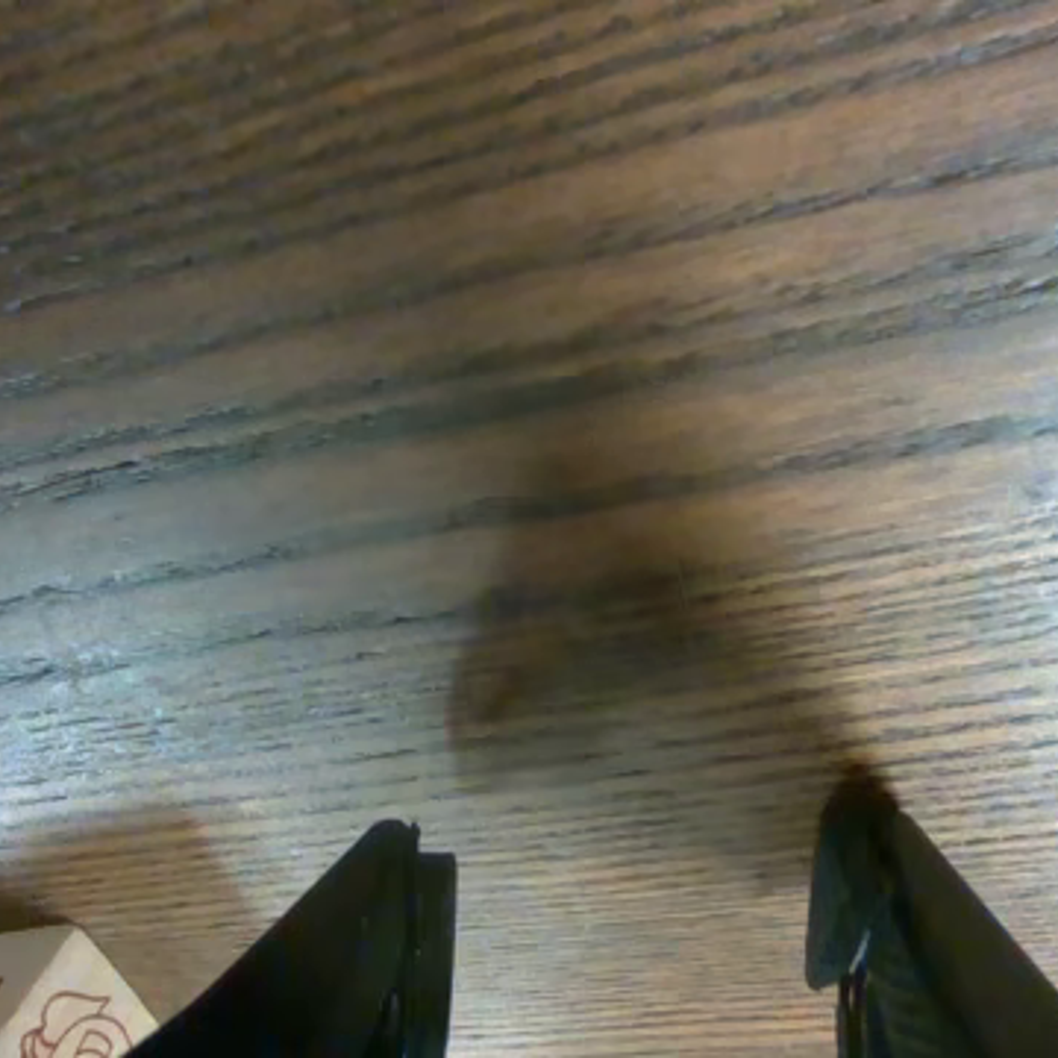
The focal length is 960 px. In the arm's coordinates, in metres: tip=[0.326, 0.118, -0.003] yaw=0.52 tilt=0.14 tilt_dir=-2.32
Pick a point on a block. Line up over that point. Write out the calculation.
Block: pixel (13, 994)
Going straight down, the gripper lands at: (584, 820)
Gap right in the image: about -0.068 m
Gap up in the image: about -0.029 m
Image right, in the arm's axes = (cos(yaw), sin(yaw)) = (cos(0.52), sin(0.52)) = (0.868, 0.497)
Image up, in the arm's axes = (-sin(yaw), cos(yaw)) = (-0.497, 0.868)
Move = gap right * image right + gap up * image up = -0.068 * (0.868, 0.497) + (-0.029) * (-0.497, 0.868) = (-0.045, -0.059) m
Target = tip + move = (0.326, 0.118) + (-0.045, -0.059) = (0.281, 0.059) m
Length of the move = sqrt((-0.045)^2 + (-0.059)^2) = 0.074 m
Lined up to begin with (within 0.02 m)? 0.074 >= 0.02, so no
